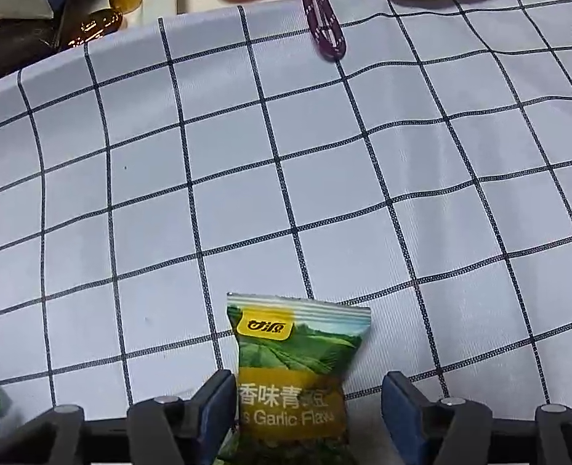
closer: the cloth near <362, 172> or the pea packet near <295, 382> ... the pea packet
point-to-point distance the pea packet near <295, 382>–the cloth near <362, 172> ... 9.9 centimetres
the spot at pixel <301, 352> depth from viewpoint ... 14.3 centimetres
distance from the spot at pixel <119, 342> to the spot at pixel <362, 384> ... 10.3 centimetres
the spot at pixel <119, 342> depth (from camera) ... 18.4 centimetres
the spot at pixel <79, 135> camera depth ... 22.4 centimetres
